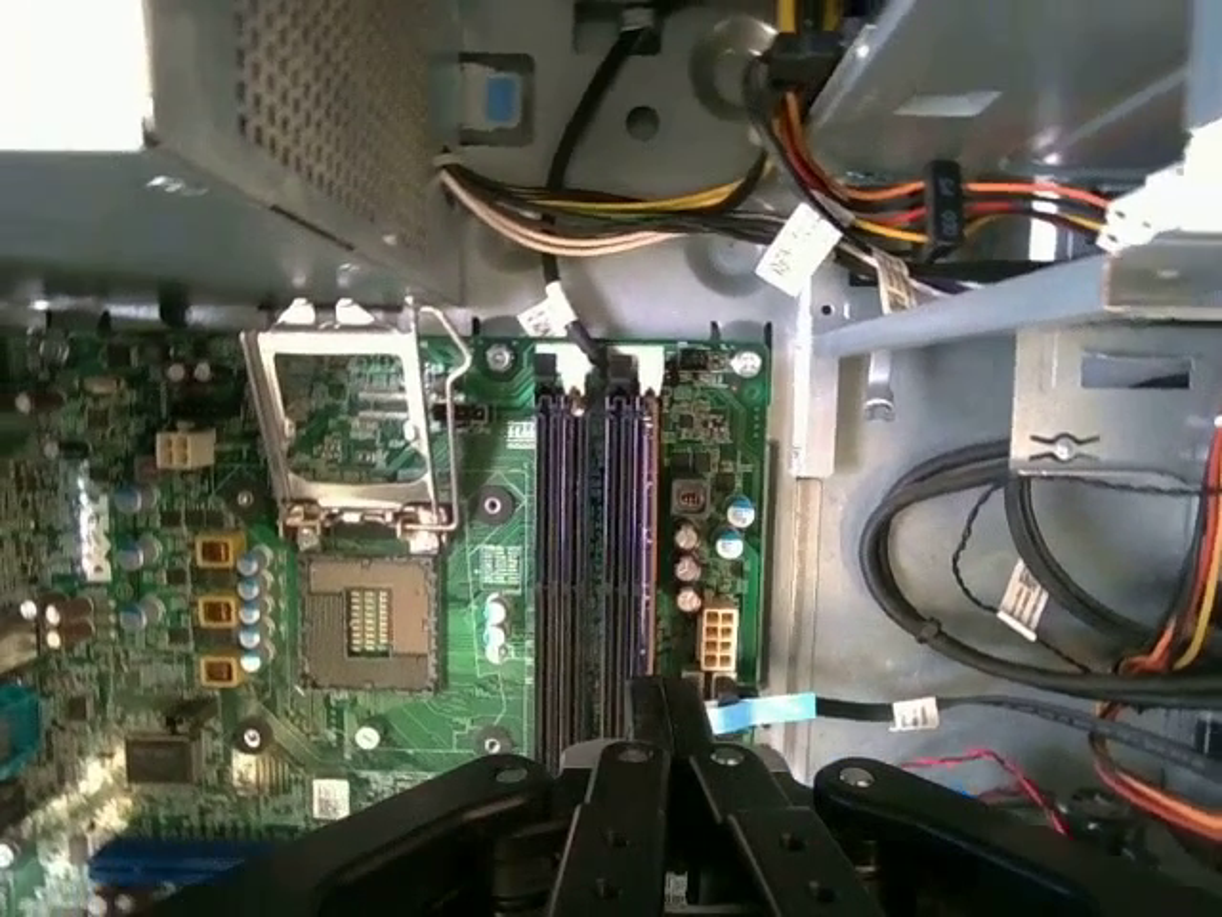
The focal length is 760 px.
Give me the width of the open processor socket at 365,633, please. 4.0 centimetres
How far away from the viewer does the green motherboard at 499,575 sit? 22.7 centimetres
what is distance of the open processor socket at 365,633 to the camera 22.8 centimetres
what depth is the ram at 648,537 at 20.9 centimetres
